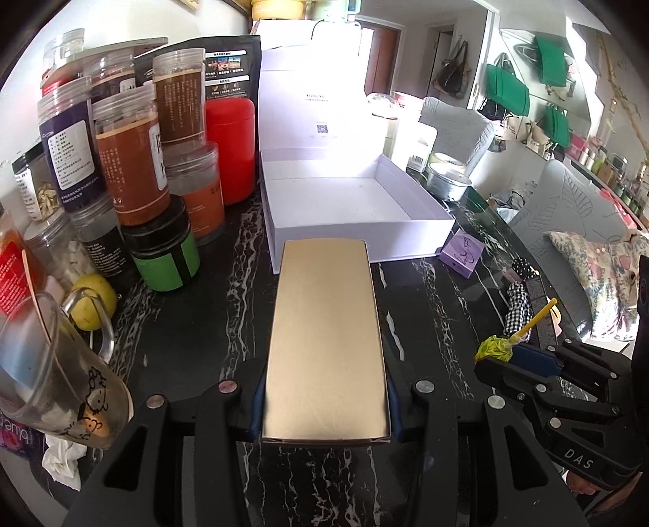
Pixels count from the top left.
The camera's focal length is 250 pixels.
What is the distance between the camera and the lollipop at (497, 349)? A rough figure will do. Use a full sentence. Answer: In this image, the depth of the lollipop at (497, 349) is roughly 12 cm.
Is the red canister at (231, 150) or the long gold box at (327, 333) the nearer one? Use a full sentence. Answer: Looking at the red canister at (231, 150) and the long gold box at (327, 333), the camera sits closer to the long gold box.
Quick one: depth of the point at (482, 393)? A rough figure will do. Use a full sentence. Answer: The point at (482, 393) appears at a camera distance of 18 cm.
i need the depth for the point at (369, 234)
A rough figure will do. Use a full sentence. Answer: The point at (369, 234) lies at roughly 25 cm from the camera.
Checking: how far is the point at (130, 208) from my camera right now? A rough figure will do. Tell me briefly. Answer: The point at (130, 208) sits 16 cm from the camera.
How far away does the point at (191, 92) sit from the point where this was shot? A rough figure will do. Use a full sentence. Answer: The point at (191, 92) lies at roughly 17 cm from the camera.
